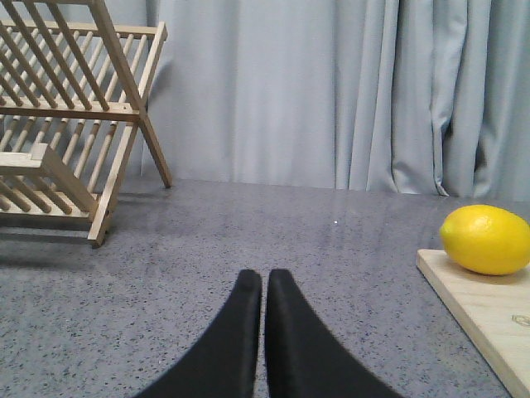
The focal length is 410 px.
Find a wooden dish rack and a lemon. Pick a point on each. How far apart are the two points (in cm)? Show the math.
Wooden dish rack: at (76, 133), depth ~ 54.9 cm
Lemon: at (486, 238), depth ~ 35.9 cm
Gap in the image plane ~ 45.9 cm
Depth gap = 54.9 - 35.9 = 19.0 cm
Total distance = sqrt(gap in the image plane**2 + depth gap**2) = sqrt(45.9**2 + 19.0**2) = 49.7 cm
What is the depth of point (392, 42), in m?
0.696
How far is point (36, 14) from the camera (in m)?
0.404
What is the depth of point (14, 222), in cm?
51.8
